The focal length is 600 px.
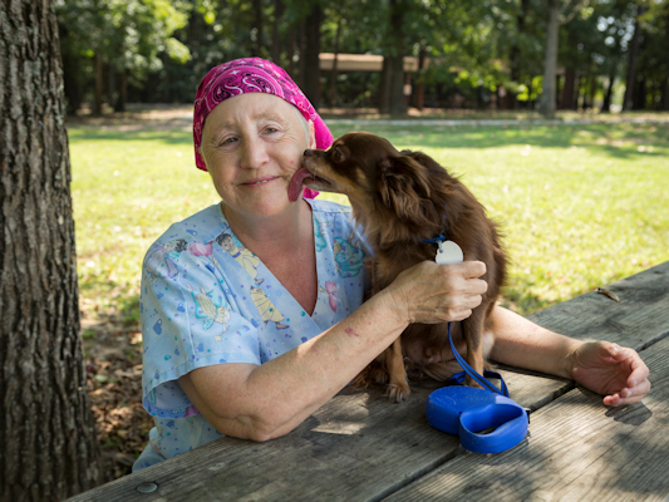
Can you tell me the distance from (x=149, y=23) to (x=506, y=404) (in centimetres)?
2904

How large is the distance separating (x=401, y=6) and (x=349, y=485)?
25.5 metres

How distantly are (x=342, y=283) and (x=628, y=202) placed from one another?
26.6 ft

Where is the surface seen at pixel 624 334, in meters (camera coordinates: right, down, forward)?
(1.18, 0.34, 2.43)

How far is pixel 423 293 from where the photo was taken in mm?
1797

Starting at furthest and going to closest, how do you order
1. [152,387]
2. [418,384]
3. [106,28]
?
[106,28] → [418,384] → [152,387]

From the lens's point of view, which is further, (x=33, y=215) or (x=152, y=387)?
(x=33, y=215)

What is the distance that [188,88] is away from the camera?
4270cm

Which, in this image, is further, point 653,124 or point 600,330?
point 653,124

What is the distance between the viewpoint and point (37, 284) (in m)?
2.64

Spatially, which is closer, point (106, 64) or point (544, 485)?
point (544, 485)

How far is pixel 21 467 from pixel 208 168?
1.65 m

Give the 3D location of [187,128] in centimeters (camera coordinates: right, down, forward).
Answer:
(-528, -441, 2187)

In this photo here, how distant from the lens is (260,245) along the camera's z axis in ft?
7.24

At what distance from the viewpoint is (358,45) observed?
1395 inches

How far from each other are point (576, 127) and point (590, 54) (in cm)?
2406

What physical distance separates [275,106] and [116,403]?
276cm

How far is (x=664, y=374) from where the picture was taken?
6.66 ft

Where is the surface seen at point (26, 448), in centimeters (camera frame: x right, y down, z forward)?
(-137, 88, 272)

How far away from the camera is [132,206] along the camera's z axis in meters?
9.11

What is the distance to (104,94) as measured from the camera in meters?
43.0

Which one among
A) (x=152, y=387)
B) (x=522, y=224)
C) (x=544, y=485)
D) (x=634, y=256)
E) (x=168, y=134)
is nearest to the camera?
(x=544, y=485)

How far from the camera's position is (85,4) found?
24.0 meters
